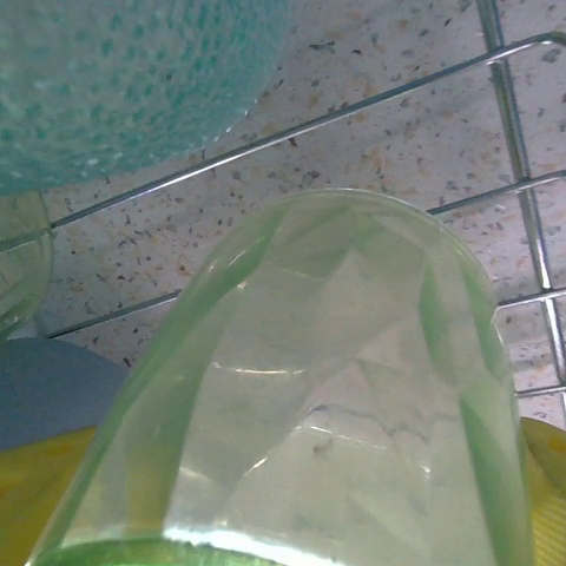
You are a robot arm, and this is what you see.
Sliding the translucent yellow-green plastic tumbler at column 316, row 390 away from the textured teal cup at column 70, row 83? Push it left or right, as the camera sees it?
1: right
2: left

1

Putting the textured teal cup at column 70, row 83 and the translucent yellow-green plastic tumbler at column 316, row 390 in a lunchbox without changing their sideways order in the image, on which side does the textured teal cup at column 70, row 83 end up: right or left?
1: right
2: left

2

